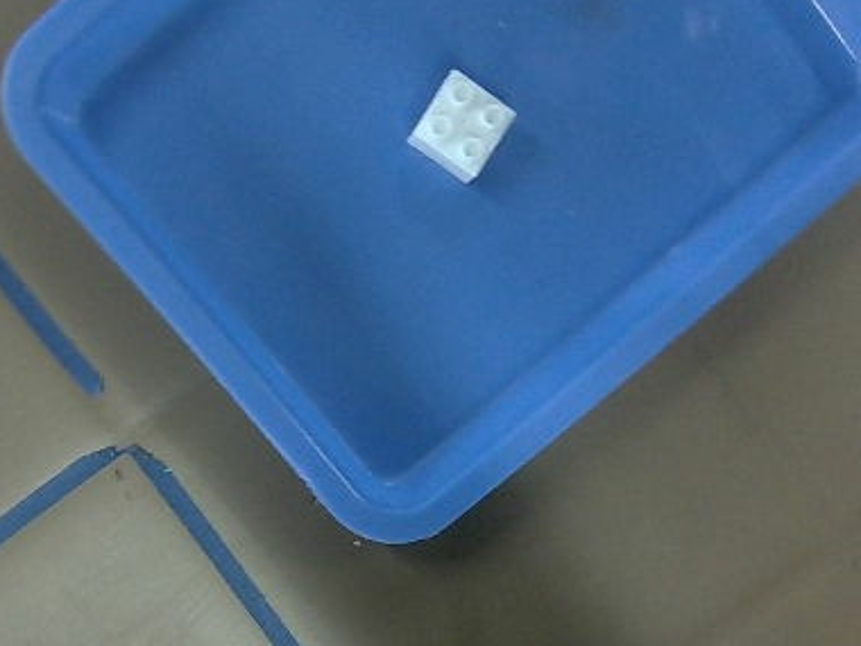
[request] Give a pixel on a loose block, and its distance along the optical axis in cm. If something is missing from the image, reply N/A.
[reply] x=461, y=121, 45.1 cm
[request] Where in the image can you see the scale? If something is missing from the image, reply N/A.
[reply] N/A
[request] Where in the image do you see the tray, and how far from the camera (in cm)? If something is missing from the image, reply N/A.
[reply] x=159, y=282, 43.1 cm
